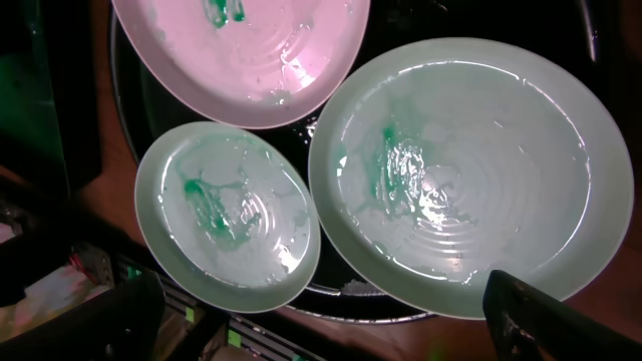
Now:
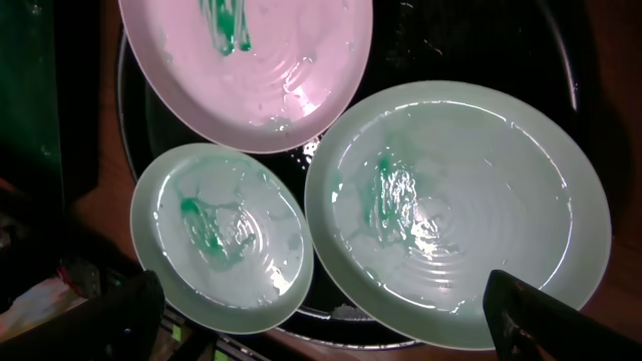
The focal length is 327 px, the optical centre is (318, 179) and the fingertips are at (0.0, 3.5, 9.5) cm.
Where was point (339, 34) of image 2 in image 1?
out of view
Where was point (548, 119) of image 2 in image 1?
[564, 72]
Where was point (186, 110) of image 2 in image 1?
[182, 88]
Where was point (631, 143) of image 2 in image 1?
out of view
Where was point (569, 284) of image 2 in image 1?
[585, 250]
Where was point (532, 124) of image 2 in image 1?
[546, 80]
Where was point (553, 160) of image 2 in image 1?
[569, 118]
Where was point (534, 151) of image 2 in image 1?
[549, 110]
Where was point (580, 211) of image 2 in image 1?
[599, 171]
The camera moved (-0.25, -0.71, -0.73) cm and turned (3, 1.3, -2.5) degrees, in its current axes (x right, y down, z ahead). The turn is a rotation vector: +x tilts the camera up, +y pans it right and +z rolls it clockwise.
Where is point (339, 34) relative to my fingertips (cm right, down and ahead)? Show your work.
Match in image 1: out of view, so can't triangulate
Estimated depth ~ 21.2 cm
Right of the camera = (x - centre x) * depth / focal length = (339 - 318) * 21.2 / 327 = 1.4 cm
Down from the camera = (y - centre y) * depth / focal length = (34 - 179) * 21.2 / 327 = -9.4 cm
From the fingertips = (right, down, depth) - fingertips = (1.4, -9.4, 21.2) - (0.0, 3.5, 9.5) = (1.4, -12.9, 11.7) cm
Would closing now pinch that exact spot? no
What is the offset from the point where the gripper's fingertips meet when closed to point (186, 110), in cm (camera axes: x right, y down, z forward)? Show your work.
Match in image 1: (182, 88)
Lens distortion: small
With the camera's turn undone = (182, 88) rotated by (-3, -1.3, 2.5) degrees = (179, 99)
Disparity in y = 99 - 110 = -11 px
Pixels from centre = 99 - 179 = -80 px
Depth = (focal length * move down - pixels from centre * move ahead) / disparity = (327 * (-0.71) - (-80) * (-0.73)) / (-11) = (-232.17 - 58.4) / (-11) = -290.57 / (-11) = 26.4 cm
Right of the camera = (x - centre x) * depth / focal length = (186 - 318) * 26.4 / 327 = -10.7 cm
Down from the camera = (y - centre y) * depth / focal length = (110 - 179) * 26.4 / 327 = -5.6 cm
From the fingertips = (right, down, depth) - fingertips = (-10.7, -5.6, 26.4) - (0.0, 3.5, 9.5) = (-10.7, -9.1, 16.9) cm
Would closing now pinch that exact spot? no
